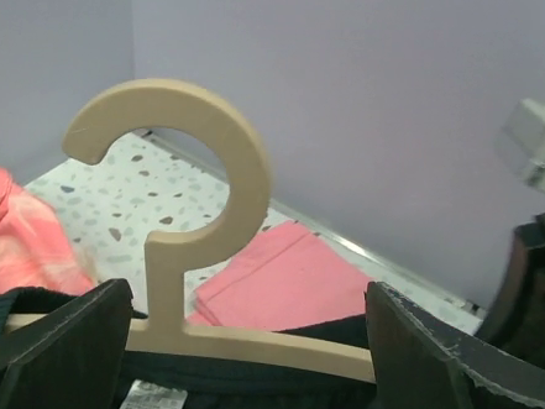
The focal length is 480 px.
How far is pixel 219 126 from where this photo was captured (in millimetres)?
161

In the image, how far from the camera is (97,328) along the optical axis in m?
0.117

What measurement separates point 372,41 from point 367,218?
0.870 feet

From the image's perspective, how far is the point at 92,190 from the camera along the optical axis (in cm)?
71.9

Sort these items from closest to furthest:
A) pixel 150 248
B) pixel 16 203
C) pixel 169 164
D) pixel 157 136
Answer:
1. pixel 150 248
2. pixel 16 203
3. pixel 169 164
4. pixel 157 136

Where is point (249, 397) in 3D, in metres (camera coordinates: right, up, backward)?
(-0.015, -0.121, -0.300)

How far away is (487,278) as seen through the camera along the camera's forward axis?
67.9cm

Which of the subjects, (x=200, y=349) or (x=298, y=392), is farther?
(x=298, y=392)

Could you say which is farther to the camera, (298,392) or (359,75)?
(359,75)

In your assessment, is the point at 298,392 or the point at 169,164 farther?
the point at 169,164

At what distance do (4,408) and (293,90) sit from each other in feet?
2.119

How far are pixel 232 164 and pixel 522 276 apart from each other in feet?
0.460

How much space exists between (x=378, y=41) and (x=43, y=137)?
0.512 meters

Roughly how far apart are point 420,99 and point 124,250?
43.1 cm

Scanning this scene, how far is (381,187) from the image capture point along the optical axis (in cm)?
69.4

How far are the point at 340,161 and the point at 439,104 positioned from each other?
17.0 cm

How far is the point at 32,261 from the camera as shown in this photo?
19.83 inches

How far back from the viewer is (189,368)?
29.5cm

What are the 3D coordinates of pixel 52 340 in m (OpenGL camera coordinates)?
(-0.043, -0.027, -0.093)

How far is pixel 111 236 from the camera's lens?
66.0cm

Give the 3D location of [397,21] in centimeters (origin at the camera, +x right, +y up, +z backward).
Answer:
(14.5, 21.3, -56.1)

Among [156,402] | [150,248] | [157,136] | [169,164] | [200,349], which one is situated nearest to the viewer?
[150,248]

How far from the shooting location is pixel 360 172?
2.295 feet
